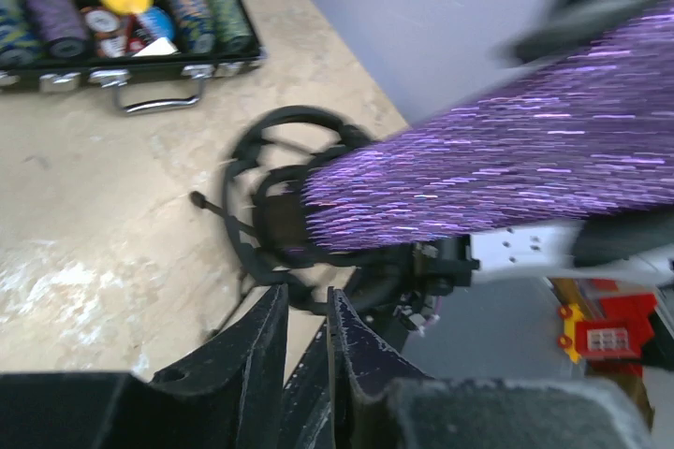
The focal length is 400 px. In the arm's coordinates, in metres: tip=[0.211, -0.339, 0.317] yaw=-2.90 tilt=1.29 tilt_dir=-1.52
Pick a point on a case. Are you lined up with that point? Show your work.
Case: pixel (52, 75)
Spot straight below the gripper: (138, 353)
Error right in the picture ≈ -0.123 m
Error up in the picture ≈ 0.229 m
Picture right, in the arm's axes = (cos(yaw), sin(yaw)) = (cos(-2.90), sin(-2.90)) = (-0.971, -0.239)
Picture up, in the arm's axes = (-sin(yaw), cos(yaw)) = (0.239, -0.971)
Move = error right × picture right + error up × picture up = -0.123 × (-0.971, -0.239) + 0.229 × (0.239, -0.971) = (0.174, -0.193) m
New position = tip + move = (0.211, -0.339) + (0.174, -0.193) = (0.385, -0.532) m
Length of the move = √(0.174² + (-0.193)²) = 0.260 m
Lined up (within 0.02 m)? 0.260 ≥ 0.02, so no
